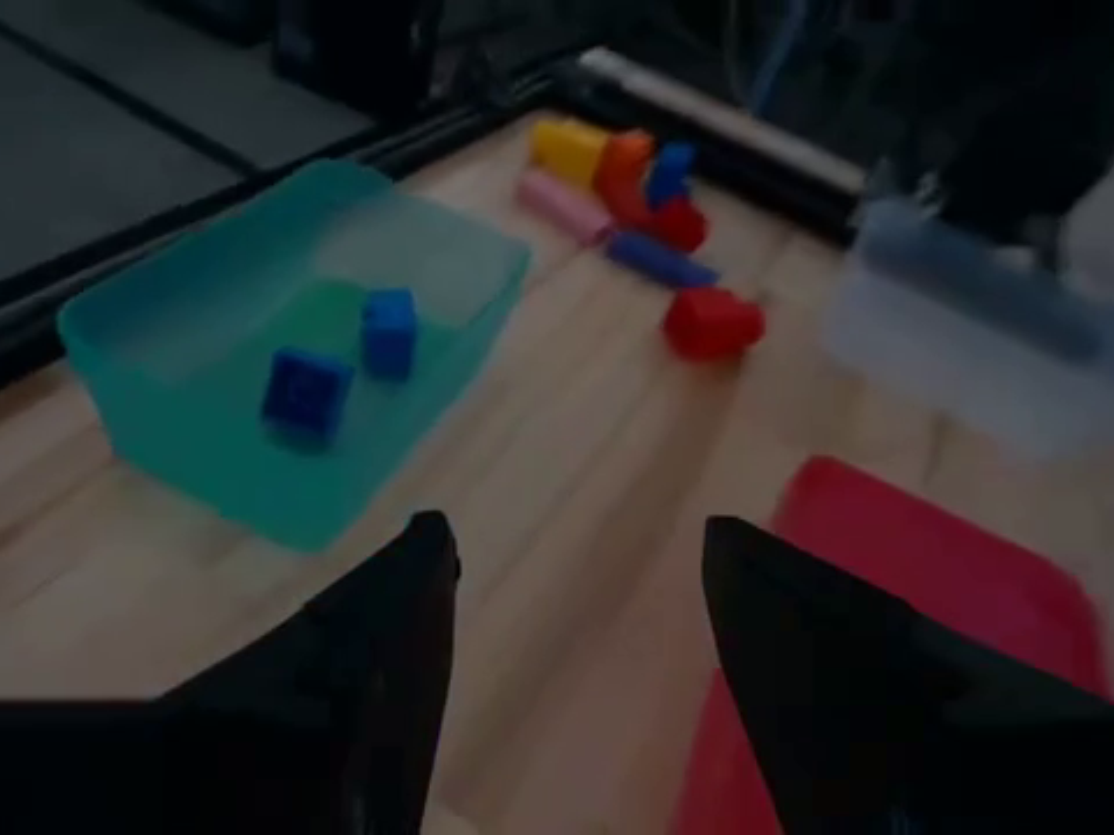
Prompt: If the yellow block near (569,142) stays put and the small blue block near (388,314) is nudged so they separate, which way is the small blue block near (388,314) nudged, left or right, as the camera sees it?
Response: left

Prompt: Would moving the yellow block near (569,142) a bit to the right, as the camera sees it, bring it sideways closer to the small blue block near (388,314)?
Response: no

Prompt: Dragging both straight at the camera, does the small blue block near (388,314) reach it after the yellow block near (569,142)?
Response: no

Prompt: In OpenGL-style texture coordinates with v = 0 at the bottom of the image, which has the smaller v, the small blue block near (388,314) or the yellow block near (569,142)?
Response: the small blue block

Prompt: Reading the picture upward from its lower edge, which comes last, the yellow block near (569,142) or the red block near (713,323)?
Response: the yellow block

